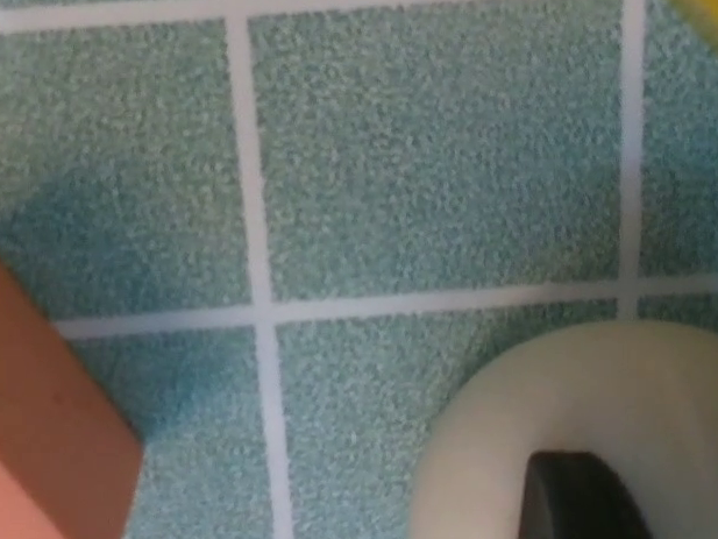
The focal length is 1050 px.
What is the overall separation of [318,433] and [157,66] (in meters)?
0.05

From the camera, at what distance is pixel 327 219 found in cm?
13.3

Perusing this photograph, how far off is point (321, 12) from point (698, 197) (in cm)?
5.3

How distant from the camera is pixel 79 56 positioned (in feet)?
0.41

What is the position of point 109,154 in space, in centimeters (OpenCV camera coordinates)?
(-3.1, -1.4, 12.8)

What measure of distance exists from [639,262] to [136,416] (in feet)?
0.23

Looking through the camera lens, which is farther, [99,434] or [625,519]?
[99,434]

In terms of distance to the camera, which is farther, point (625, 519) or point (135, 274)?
point (135, 274)

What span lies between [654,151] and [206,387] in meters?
0.07

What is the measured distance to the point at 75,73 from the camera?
12.5 centimetres

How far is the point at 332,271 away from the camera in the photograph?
0.14 meters

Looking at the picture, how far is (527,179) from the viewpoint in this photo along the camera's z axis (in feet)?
0.44

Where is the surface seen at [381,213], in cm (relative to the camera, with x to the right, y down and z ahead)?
(0.3, -0.7, 13.4)

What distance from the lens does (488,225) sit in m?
0.14

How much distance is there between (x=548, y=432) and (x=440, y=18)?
5.0 cm

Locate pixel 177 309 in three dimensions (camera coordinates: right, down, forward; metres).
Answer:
(-0.024, 0.005, 0.135)

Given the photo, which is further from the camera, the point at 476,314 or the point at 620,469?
the point at 476,314

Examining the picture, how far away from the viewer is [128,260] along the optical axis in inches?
5.21

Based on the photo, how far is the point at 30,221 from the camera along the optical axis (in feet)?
0.42

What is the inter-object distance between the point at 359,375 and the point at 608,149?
43 millimetres

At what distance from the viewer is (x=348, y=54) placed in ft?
0.42
